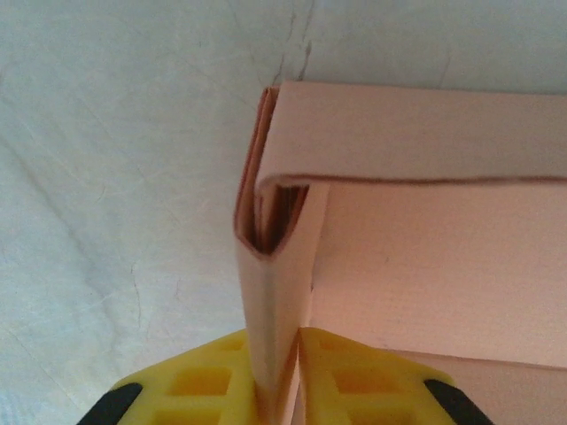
distance camera the point at (485, 41)
(A) 3.2 centimeters
(B) 6.0 centimeters

B

Could you estimate how far the point at (270, 412) is from the camera?
(A) 3.6 centimeters
(B) 1.8 centimeters
(C) 7.3 centimeters

C

Is the separation between the point at (126, 361) and the camera under 9 centimeters?
(A) No
(B) Yes

A

Would you say the point at (174, 156) is behind the point at (333, 316), depth-wise, from the camera's view?
(A) Yes
(B) No

B

Find the distance between the point at (57, 122) and the camera.
(A) 8.1 centimeters
(B) 4.1 centimeters

A

Find the depth of the point at (501, 222).
(A) 13.4 centimeters
(B) 8.3 centimeters
(C) 21.5 centimeters
(D) 34.5 centimeters

B

Give the 3D distance separating the point at (126, 361) and the point at (485, 41).
(A) 48.2 centimeters
(B) 18.9 centimeters
(C) 30.2 centimeters

B

